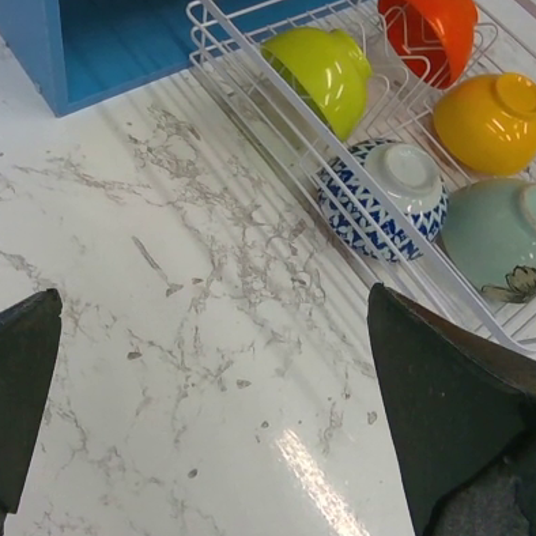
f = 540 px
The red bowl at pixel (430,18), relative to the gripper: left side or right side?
Right, I think.
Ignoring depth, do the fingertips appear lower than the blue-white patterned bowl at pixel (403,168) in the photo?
Yes.
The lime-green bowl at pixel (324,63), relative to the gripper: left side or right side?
Right, I think.
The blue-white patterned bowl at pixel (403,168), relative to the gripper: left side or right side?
Right, I think.
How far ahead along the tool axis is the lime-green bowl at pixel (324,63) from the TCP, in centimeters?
29.4 centimeters from the fingertips.
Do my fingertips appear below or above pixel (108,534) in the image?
In the image, the fingertips are above pixel (108,534).
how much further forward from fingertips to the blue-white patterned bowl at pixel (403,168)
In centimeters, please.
23.5 centimeters more.
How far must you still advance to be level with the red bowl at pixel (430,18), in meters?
Approx. 0.364 meters.
